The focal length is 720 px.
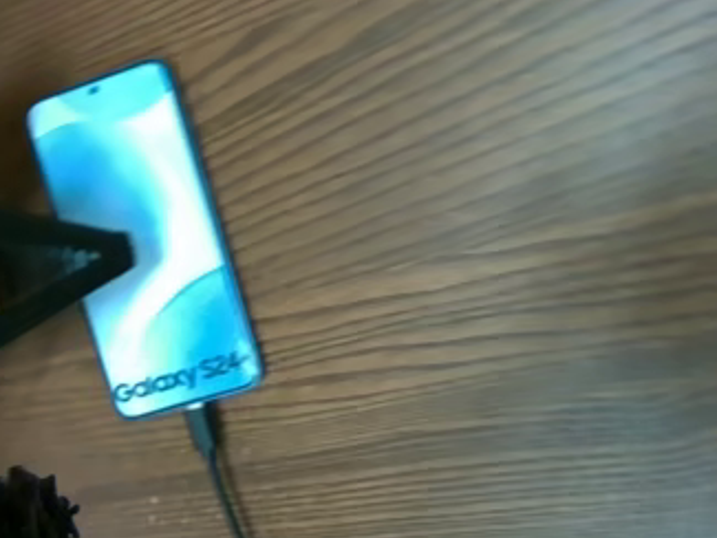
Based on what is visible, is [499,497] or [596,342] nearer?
[596,342]

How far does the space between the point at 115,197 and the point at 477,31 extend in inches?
7.29

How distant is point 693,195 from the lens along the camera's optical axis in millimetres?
259

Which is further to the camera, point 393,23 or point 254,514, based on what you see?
point 254,514

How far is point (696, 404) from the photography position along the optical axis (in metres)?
0.269

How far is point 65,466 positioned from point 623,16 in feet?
1.165

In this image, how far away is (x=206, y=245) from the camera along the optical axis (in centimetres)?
33.7

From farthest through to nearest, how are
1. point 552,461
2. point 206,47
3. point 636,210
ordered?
point 206,47 > point 552,461 > point 636,210

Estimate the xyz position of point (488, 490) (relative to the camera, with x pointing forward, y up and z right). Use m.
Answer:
(0.307, -0.096, 0.057)

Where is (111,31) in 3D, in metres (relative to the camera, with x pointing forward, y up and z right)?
(0.352, 0.114, -0.118)

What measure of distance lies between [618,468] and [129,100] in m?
0.272

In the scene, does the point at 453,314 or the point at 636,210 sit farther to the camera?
the point at 453,314

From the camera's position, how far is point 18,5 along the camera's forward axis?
1.219 ft

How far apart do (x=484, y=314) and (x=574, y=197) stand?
61mm

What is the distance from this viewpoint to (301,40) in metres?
0.313

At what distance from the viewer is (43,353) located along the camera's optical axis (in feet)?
1.298

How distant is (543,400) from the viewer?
0.292 metres

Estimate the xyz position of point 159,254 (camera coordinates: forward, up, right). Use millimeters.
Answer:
(346, 7, -92)

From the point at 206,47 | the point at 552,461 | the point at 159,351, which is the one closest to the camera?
the point at 552,461

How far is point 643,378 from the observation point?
27.5cm

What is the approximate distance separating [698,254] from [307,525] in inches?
8.49

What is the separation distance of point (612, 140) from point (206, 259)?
187mm

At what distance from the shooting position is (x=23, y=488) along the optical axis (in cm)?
9.1
